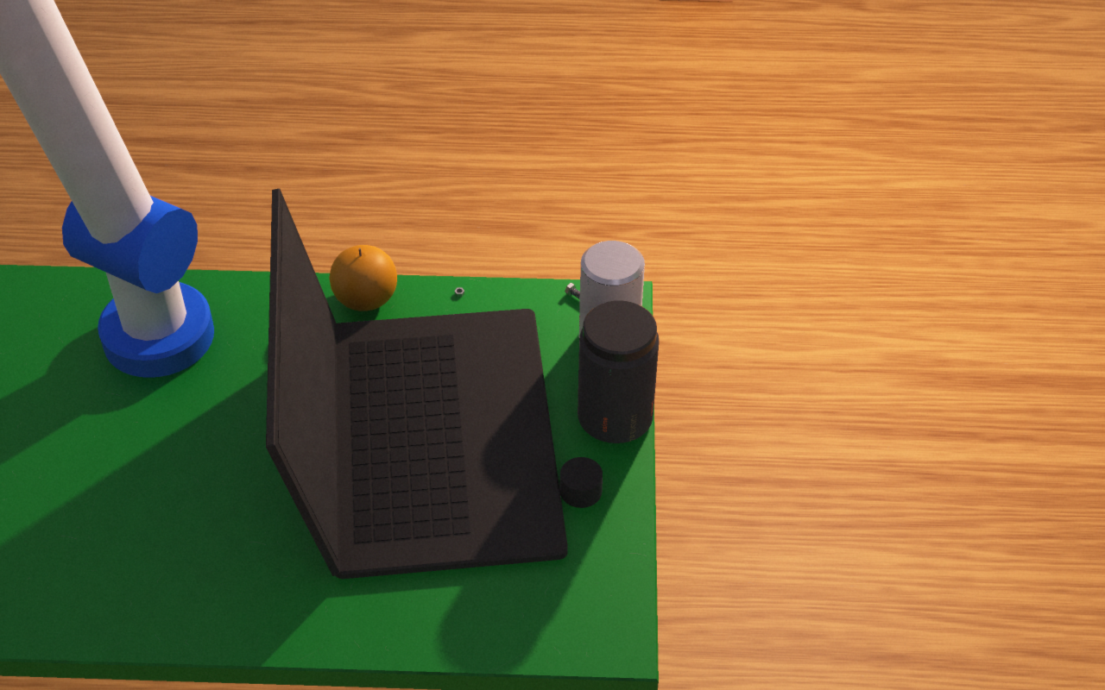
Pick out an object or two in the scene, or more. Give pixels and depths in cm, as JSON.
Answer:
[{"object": "laptop", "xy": [408, 429], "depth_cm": 154.6}, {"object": "jar", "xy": [617, 371], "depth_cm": 146.2}]

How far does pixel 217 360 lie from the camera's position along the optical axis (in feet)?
5.34

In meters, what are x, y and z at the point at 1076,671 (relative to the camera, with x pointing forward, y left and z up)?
(2.237, -0.776, -0.483)

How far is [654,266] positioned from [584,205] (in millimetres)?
211

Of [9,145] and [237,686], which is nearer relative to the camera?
[237,686]

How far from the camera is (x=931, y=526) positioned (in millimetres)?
2415

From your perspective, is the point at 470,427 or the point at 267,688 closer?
the point at 470,427

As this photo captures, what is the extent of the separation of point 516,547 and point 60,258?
1.68 m

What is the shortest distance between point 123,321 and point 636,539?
58.7cm

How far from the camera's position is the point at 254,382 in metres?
1.61

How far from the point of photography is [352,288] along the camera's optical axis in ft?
5.35

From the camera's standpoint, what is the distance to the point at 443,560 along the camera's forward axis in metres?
1.44

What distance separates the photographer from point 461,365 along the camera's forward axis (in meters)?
1.61

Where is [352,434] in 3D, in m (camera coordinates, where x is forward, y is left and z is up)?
(1.542, 0.204, -0.091)

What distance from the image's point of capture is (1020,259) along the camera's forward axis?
2.83m

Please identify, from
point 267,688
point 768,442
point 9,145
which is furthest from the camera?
point 9,145

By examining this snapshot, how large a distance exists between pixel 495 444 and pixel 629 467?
0.451ft

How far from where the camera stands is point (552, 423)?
61.78 inches
